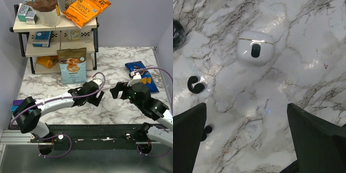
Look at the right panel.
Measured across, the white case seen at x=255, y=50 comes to 5.3 centimetres.
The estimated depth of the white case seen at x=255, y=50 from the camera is 19.6 centimetres.
